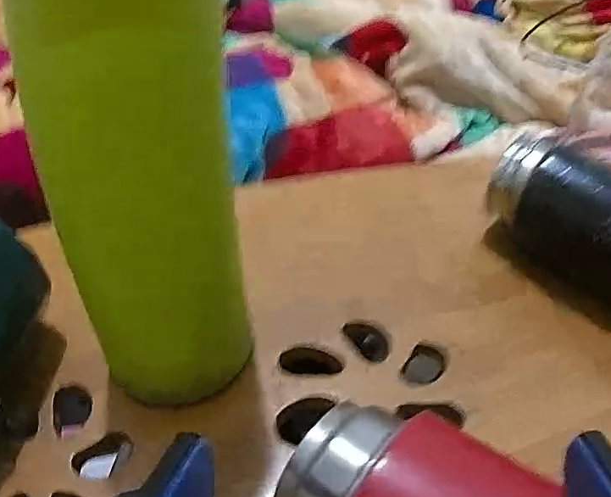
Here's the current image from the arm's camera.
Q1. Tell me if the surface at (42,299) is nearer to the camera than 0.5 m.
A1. Yes.

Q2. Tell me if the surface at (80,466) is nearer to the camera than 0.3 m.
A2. Yes.

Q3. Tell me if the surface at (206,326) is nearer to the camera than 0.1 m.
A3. No.

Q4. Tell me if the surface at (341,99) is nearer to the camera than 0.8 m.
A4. Yes.

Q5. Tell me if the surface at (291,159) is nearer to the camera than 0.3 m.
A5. No.

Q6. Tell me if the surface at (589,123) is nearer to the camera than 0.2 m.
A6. No.

